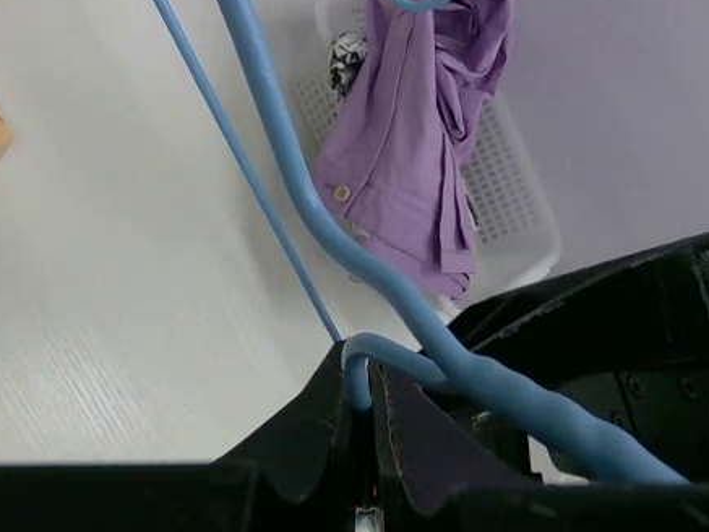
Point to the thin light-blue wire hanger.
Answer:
(273, 128)

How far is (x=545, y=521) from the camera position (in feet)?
0.102

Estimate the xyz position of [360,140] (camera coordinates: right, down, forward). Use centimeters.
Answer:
(0.5, -10.6, 53.7)

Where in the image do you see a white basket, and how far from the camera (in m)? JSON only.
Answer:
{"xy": [523, 201], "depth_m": 0.779}

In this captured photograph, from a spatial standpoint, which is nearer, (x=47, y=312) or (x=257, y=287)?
(x=47, y=312)

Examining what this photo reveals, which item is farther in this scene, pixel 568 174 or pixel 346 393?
pixel 568 174

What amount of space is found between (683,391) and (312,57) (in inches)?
22.07

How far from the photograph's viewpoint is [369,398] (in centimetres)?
10.5

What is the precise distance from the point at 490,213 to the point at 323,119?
0.853ft

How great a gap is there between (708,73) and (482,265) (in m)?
0.310

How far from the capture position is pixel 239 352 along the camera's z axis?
1.797 feet

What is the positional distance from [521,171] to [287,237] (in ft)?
1.070

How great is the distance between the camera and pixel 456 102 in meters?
0.577

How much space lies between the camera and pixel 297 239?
62.7 centimetres

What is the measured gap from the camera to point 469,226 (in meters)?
0.593

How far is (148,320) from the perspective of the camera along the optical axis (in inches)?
19.69

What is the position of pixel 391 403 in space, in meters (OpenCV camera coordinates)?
(0.006, 0.022, 0.101)

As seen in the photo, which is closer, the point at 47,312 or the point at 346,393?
the point at 346,393

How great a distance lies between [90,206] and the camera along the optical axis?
49.4 cm
